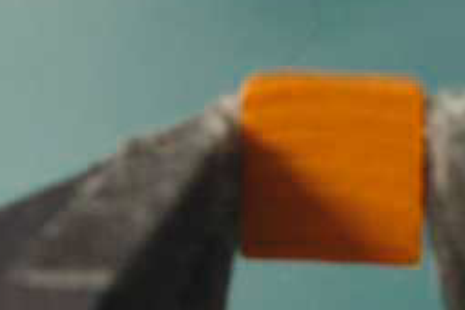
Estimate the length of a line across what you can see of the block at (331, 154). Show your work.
Physical span ≈ 2.3 cm
Endpoints: (331, 75), (331, 261)
Span in pixels = 261 − 75 = 186 px
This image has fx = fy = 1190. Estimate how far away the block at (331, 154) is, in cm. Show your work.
Depth = focal length × physical span / span in pixels = 1190 × 2.3 / 186 = 14.7 cm
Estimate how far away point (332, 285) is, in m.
0.285
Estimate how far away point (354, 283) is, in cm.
28.5
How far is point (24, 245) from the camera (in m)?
0.093
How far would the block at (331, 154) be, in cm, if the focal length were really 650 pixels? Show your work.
Depth = focal length × physical span / span in pixels = 650 × 2.3 / 186 = 8.0 cm
